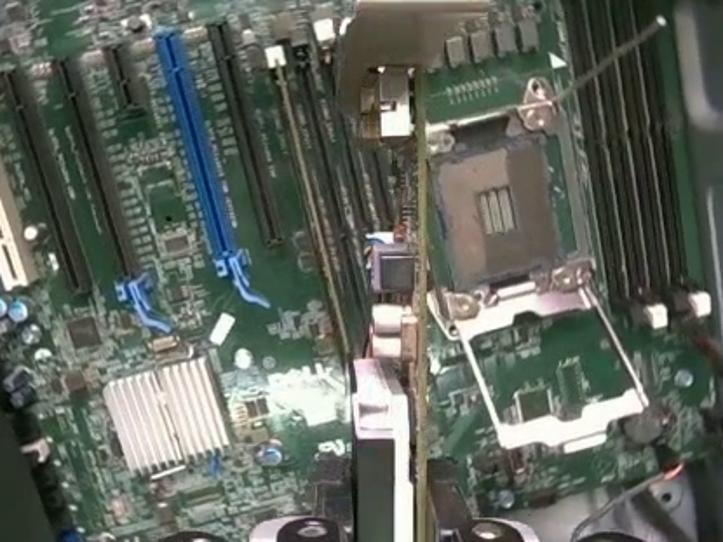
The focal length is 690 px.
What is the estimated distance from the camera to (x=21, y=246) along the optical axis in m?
0.267

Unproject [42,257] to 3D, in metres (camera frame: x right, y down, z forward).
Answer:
(-0.130, -0.006, 0.276)

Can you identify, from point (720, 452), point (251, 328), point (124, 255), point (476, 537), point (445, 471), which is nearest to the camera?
point (476, 537)

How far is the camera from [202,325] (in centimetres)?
29.0

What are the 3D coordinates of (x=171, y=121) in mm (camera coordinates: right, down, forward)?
(-77, -60, 274)

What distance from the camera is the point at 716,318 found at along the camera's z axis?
31.7 cm

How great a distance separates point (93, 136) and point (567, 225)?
0.665 ft

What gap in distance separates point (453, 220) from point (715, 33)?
127 millimetres

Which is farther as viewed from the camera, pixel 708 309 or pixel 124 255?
pixel 708 309

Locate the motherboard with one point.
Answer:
(190,283)

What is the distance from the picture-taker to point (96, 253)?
0.917 feet

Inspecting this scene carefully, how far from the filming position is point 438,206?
0.292 metres

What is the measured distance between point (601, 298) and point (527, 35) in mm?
120

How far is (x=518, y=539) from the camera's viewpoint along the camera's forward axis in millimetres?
107

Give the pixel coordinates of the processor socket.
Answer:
(495,211)

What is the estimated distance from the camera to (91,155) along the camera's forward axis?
0.265 meters

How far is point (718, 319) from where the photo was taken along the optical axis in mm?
316

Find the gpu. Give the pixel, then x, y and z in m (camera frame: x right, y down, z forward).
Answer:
(380,436), at (0.004, 0.033, 0.136)

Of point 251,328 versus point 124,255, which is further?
point 251,328

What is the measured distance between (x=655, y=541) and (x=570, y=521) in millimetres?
61
